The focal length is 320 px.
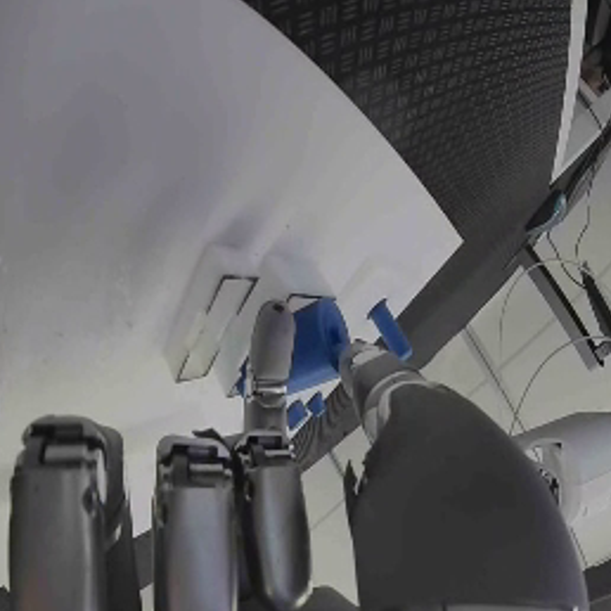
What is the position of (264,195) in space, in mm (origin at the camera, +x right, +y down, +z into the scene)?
(-16, -34, 121)

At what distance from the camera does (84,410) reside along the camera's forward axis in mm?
121

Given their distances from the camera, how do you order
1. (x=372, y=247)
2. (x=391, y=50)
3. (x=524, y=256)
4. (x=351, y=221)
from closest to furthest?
1. (x=391, y=50)
2. (x=351, y=221)
3. (x=372, y=247)
4. (x=524, y=256)

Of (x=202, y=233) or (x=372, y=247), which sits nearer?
(x=202, y=233)

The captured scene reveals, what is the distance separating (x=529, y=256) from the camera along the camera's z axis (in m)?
0.786

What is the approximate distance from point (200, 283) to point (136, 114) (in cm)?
5.9

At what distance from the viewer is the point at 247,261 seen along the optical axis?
0.131 m

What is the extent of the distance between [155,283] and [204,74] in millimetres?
61

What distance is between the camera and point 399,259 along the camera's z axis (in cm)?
24.1

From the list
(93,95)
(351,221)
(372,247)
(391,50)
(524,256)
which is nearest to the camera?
(93,95)

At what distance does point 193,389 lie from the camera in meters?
0.176

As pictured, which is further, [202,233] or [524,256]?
[524,256]

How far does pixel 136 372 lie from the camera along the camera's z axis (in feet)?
0.439

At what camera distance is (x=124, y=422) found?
0.486ft

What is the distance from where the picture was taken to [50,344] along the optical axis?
0.091m

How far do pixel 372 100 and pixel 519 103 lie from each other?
14.9 centimetres

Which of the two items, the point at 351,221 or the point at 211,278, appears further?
the point at 351,221

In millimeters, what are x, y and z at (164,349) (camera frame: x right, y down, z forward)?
(-64, 14, 138)

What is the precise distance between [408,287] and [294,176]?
204 mm

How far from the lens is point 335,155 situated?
0.130 m

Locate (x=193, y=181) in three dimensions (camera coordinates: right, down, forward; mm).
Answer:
(-35, -33, 98)

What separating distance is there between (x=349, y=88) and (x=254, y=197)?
0.049 m
